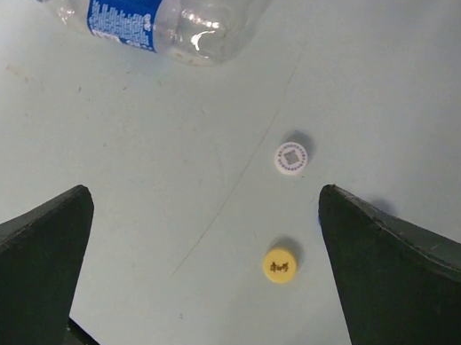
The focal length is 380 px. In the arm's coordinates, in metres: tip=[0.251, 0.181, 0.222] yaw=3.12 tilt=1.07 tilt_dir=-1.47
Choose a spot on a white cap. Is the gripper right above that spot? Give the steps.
White cap: at (290, 159)
Spot straight below the gripper: (255, 203)
Error right in the picture ≈ 0.033 m
Error up in the picture ≈ 0.039 m
Picture right, in the arm's axes = (cos(yaw), sin(yaw)) = (cos(3.12), sin(3.12)) = (-1.000, 0.022)
Picture up, in the arm's axes = (-sin(yaw), cos(yaw)) = (-0.022, -1.000)
Move = error right * picture right + error up * picture up = 0.033 * (-1.000, 0.022) + 0.039 * (-0.022, -1.000) = (-0.034, -0.038) m
Goal = tip + move = (0.251, 0.181) + (-0.034, -0.038) = (0.217, 0.143) m
Length of the move = sqrt((-0.034)^2 + (-0.038)^2) = 0.051 m
Lined up (within 0.02 m)? 0.051 >= 0.02, so no
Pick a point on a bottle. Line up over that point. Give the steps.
Bottle: at (159, 19)
Spot straight below the gripper: (255, 203)
Error right in the picture ≈ -0.076 m
Error up in the picture ≈ 0.163 m
Picture right, in the arm's axes = (cos(yaw), sin(yaw)) = (cos(3.12), sin(3.12)) = (-1.000, 0.022)
Picture up, in the arm's axes = (-sin(yaw), cos(yaw)) = (-0.022, -1.000)
Move = error right * picture right + error up * picture up = -0.076 * (-1.000, 0.022) + 0.163 * (-0.022, -1.000) = (0.072, -0.165) m
Goal = tip + move = (0.251, 0.181) + (0.072, -0.165) = (0.323, 0.016) m
Length of the move = sqrt(0.072^2 + (-0.165)^2) = 0.180 m
Lined up to begin with (within 0.02 m)? 0.180 >= 0.02, so no
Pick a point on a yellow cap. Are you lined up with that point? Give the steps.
Yellow cap: at (279, 261)
Spot straight below the gripper: (255, 203)
Error right in the picture ≈ 0.021 m
Error up in the picture ≈ -0.051 m
Picture right, in the arm's axes = (cos(yaw), sin(yaw)) = (cos(3.12), sin(3.12)) = (-1.000, 0.022)
Picture up, in the arm's axes = (-sin(yaw), cos(yaw)) = (-0.022, -1.000)
Move = error right * picture right + error up * picture up = 0.021 * (-1.000, 0.022) + (-0.051) * (-0.022, -1.000) = (-0.020, 0.051) m
Goal = tip + move = (0.251, 0.181) + (-0.020, 0.051) = (0.231, 0.232) m
Length of the move = sqrt((-0.020)^2 + 0.051^2) = 0.055 m
Lined up (within 0.02 m)? 0.055 >= 0.02, so no
